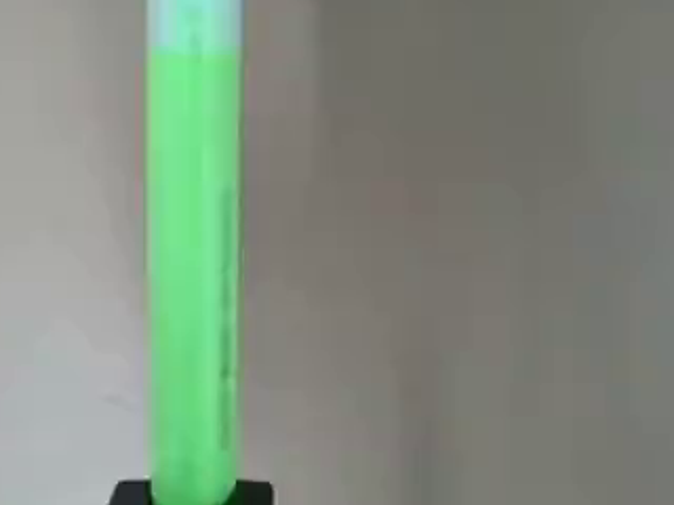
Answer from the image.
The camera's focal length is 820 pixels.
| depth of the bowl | Bowl not found. |
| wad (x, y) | Not in view. |
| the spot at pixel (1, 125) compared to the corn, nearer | Not visible. |
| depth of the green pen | 13.0 cm. |
